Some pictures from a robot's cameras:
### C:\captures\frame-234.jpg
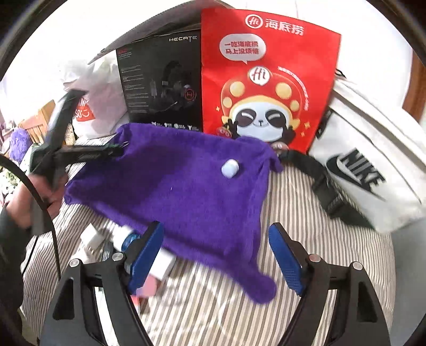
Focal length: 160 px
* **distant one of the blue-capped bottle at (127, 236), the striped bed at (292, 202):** The striped bed
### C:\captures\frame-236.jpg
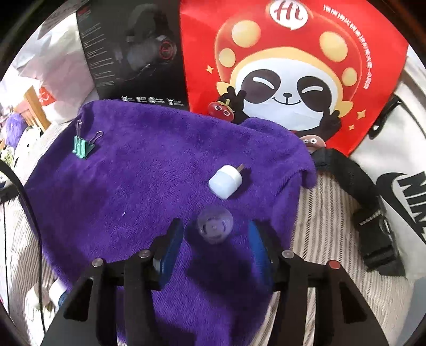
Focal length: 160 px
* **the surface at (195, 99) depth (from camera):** 18.2 cm
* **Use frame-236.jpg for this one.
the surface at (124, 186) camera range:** 15.4 cm
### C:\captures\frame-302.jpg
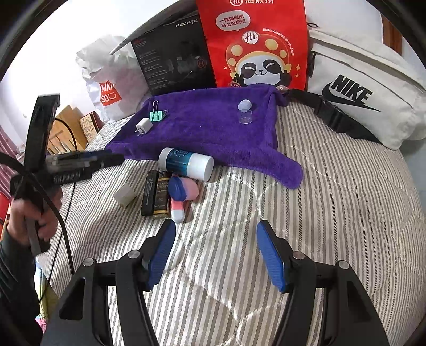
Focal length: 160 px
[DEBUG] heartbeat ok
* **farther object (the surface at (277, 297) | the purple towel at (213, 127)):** The purple towel at (213, 127)
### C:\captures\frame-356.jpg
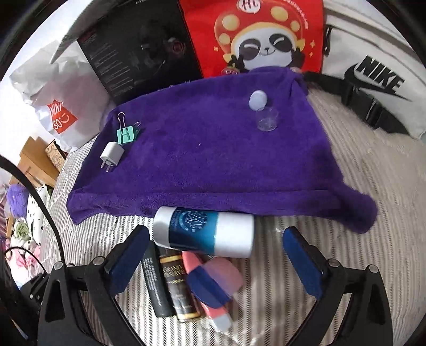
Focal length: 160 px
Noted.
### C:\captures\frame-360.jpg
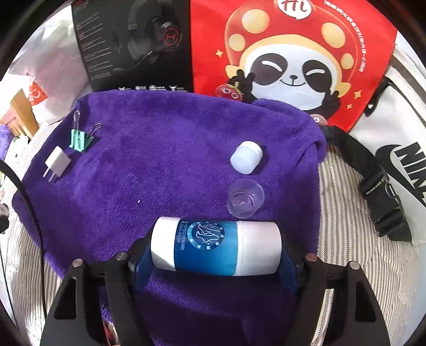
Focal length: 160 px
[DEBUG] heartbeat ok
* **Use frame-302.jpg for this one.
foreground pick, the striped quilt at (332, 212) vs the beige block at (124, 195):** The striped quilt
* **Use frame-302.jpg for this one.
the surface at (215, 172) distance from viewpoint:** 24.3 cm
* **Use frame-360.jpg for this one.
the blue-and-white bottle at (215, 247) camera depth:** 8.4 cm
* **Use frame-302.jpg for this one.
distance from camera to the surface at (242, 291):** 14.1 cm
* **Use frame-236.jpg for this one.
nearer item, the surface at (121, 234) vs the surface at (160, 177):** The surface at (121, 234)
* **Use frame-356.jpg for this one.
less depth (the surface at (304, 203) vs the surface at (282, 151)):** The surface at (304, 203)
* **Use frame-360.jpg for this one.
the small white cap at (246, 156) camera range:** 13.5 cm
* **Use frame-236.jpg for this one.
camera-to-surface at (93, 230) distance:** 12.7 cm
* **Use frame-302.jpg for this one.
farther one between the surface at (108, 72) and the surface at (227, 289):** The surface at (108, 72)
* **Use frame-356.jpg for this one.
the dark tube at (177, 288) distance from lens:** 11.8 cm
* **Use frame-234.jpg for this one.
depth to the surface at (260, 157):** 27.2 cm
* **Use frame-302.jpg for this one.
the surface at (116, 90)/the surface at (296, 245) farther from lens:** The surface at (116, 90)
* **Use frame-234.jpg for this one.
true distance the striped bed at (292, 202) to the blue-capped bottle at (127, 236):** 24.7 cm
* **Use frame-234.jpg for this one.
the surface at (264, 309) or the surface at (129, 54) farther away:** The surface at (129, 54)
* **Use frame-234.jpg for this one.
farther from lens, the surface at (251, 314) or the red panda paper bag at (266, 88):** The red panda paper bag at (266, 88)
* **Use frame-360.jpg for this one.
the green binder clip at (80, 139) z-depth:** 15.3 cm
